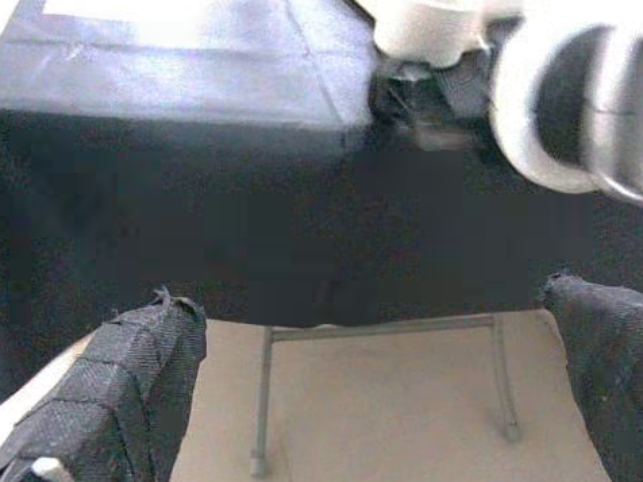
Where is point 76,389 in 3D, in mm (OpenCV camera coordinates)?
(-30, 18, 68)

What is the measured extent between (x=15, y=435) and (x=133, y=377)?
0.015 meters

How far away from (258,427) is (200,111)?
27.06 inches

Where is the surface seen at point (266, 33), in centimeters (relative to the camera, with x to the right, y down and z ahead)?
(-3.8, -14.6, 39.4)

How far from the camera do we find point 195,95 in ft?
1.105

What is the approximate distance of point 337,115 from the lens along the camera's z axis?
316 millimetres

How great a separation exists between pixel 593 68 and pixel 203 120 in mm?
215

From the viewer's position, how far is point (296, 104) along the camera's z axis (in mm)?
328

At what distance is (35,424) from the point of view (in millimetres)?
63

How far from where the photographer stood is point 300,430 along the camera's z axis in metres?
0.904

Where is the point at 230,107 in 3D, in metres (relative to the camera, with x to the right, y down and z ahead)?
(-0.053, -0.078, 0.328)

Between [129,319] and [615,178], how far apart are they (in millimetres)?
157

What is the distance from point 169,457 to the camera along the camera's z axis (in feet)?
0.270

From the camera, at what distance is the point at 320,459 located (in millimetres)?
874

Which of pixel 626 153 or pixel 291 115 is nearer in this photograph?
pixel 626 153

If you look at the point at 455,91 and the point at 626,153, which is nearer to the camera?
the point at 626,153

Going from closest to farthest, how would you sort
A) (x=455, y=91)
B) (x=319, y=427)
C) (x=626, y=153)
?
(x=626, y=153) < (x=455, y=91) < (x=319, y=427)

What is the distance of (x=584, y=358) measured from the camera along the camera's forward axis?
3.54 inches

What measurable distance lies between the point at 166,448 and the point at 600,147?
16.2 cm

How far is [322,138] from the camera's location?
12.39 inches

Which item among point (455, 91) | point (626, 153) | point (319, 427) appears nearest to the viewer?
point (626, 153)

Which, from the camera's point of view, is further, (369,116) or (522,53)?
(369,116)
